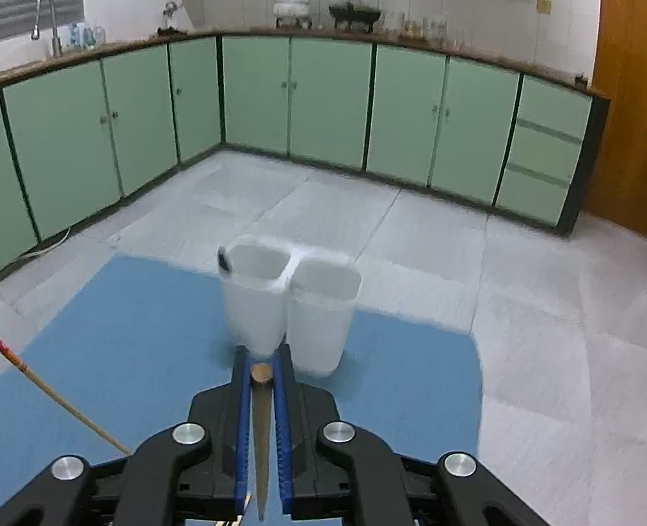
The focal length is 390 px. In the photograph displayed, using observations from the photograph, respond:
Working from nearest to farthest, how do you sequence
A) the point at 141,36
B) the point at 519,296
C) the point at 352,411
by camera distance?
the point at 352,411
the point at 519,296
the point at 141,36

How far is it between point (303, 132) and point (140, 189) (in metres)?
0.963

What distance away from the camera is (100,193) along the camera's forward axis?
1582 mm

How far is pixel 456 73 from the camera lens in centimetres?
164.8

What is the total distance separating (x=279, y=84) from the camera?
6.692 ft

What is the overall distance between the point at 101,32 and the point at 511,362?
2.527m

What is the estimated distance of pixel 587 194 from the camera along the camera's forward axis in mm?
2090

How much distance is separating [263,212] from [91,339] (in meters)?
1.371

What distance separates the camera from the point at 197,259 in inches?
57.09

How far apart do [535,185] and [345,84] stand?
1111 mm

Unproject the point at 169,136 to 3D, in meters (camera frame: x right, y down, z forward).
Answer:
(-0.805, -0.679, 1.905)

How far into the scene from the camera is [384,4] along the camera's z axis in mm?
2016

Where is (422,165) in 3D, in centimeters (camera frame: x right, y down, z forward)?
(52.9, -50.3, 198.2)

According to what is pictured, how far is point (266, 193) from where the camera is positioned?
6.374ft

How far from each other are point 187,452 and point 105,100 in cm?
180.7

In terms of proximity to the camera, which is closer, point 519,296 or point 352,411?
point 352,411

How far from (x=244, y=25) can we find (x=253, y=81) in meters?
0.735

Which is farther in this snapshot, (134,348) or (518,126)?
(518,126)

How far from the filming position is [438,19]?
162.9 cm

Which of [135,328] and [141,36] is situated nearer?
[135,328]

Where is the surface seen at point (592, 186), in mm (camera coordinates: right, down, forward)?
(1753, -463, 2055)

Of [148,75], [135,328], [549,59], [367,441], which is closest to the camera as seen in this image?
[367,441]

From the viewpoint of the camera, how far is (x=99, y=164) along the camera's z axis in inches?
59.80
